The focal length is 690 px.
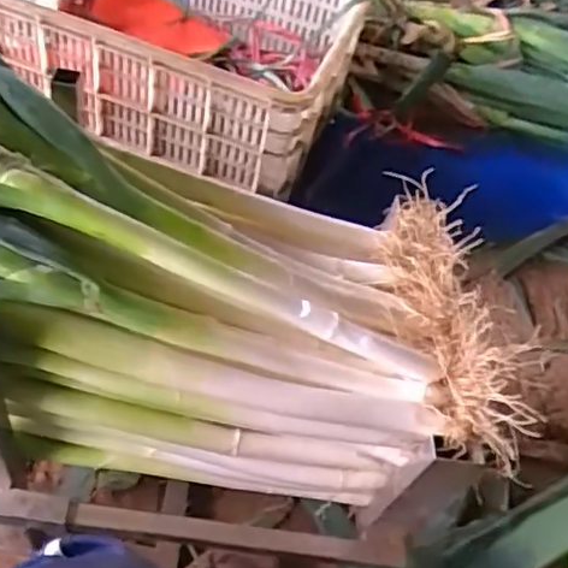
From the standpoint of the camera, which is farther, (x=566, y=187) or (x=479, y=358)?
(x=566, y=187)

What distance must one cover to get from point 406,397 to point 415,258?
0.493ft

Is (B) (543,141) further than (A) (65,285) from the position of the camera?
Yes

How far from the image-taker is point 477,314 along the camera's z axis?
0.606 m

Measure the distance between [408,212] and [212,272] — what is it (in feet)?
0.778

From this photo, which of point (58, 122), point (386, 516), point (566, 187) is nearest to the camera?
point (58, 122)

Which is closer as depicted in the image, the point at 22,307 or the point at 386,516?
the point at 22,307

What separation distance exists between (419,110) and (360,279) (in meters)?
0.683

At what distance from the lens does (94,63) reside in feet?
2.991

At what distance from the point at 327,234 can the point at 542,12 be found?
827 mm

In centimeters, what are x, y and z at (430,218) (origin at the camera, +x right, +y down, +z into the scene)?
(14.2, -6.4, 68.5)

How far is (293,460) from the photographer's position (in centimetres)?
60.2

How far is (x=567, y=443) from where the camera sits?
3.151 feet

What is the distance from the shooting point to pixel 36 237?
1.557 feet

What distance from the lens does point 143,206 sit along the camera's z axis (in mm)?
525

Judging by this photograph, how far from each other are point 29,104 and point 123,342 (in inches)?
7.83

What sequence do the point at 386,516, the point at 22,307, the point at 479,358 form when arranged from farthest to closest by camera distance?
1. the point at 386,516
2. the point at 479,358
3. the point at 22,307

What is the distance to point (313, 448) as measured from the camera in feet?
1.936

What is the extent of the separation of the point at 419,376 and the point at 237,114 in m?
0.466

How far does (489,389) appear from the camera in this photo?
1.816 feet

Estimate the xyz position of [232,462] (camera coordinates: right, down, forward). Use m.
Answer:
(-0.045, 0.155, 0.603)

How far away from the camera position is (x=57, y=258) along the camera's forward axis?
485 mm

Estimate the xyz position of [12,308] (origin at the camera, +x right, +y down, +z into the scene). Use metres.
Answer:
(-0.189, 0.017, 0.468)
